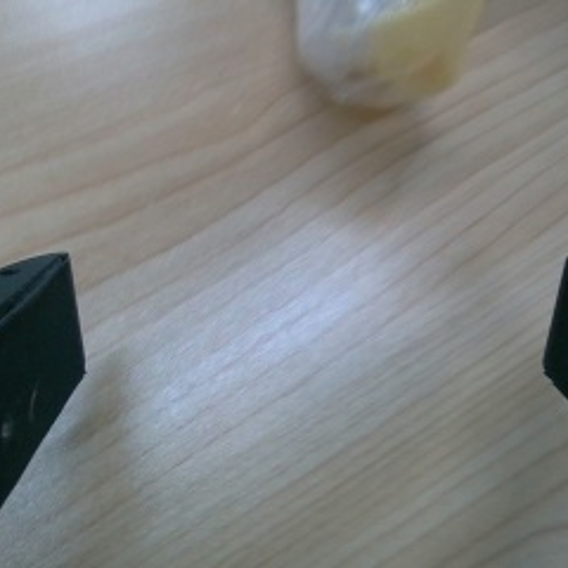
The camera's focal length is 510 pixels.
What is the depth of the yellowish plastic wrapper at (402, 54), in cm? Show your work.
Actual span ~ 4.1 cm
Edges: (301, 54), (465, 54)
Apparent span = 465 - 301 = 164 px
Depth = focal length * actual span / apparent span = 510 * 4.1 / 164 = 12.8 cm
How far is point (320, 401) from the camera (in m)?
0.110
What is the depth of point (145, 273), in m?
0.120
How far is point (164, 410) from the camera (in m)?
0.107
